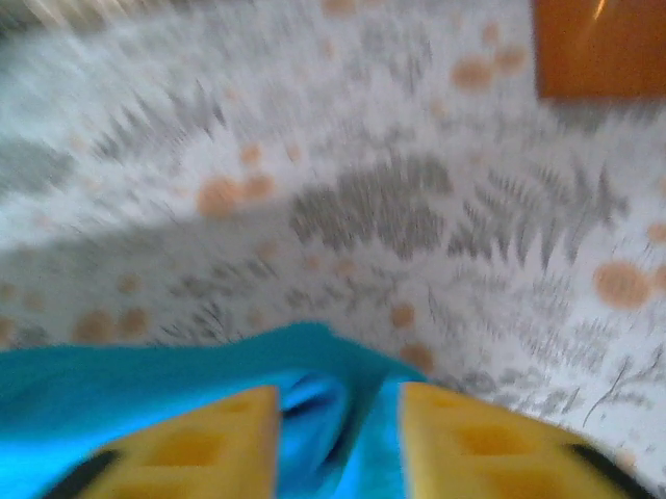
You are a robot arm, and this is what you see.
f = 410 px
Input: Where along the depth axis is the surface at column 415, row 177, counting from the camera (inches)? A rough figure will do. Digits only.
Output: 15
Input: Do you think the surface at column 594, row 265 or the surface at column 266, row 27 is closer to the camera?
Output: surface at column 594, row 265
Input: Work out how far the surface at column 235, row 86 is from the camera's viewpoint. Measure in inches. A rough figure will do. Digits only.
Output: 17
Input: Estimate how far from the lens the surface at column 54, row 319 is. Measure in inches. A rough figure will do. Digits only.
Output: 15
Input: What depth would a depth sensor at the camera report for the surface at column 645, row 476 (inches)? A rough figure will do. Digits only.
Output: 11
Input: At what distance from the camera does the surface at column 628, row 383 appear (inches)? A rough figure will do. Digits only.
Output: 12
